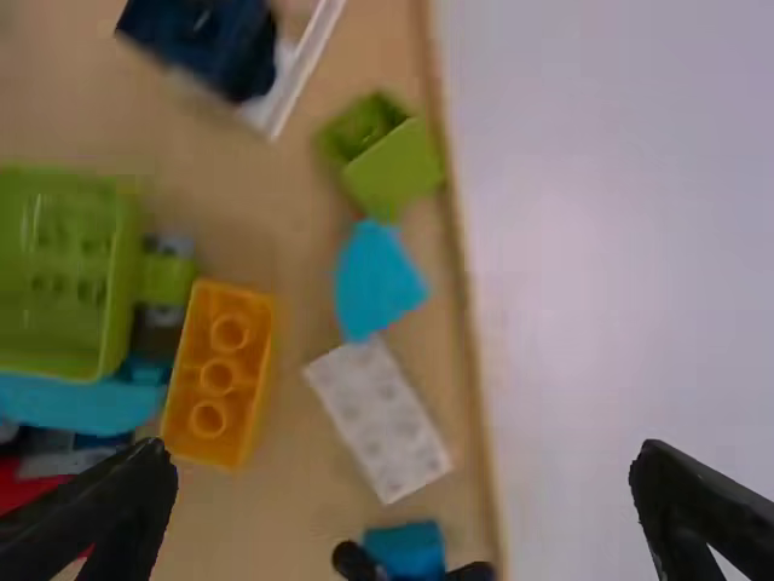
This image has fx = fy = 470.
### If the light-blue wedge were pushed straight away from the orange-yellow brick @ (219, 374), which way would it move from the camera's view, left or right?
right

### Reading the objects left to right like words in a sentence, does the light-blue wedge come before or after the orange-yellow brick @ (219, 374)?
after

### If y grows downward from the top of the photo, does the white studded brick @ (377, 418) have a bigger y than the light-blue wedge?
yes

### If a robot misplaced the large lime-green box-shaped brick @ (61, 279) onto the small green brick @ (393, 170)'s location, which direction in the image fixes it, right or left?
left

### Suppose the white studded brick @ (377, 418) gets carried past the large lime-green box-shaped brick @ (61, 279) to its far side. Would it go right or left across the image?
left

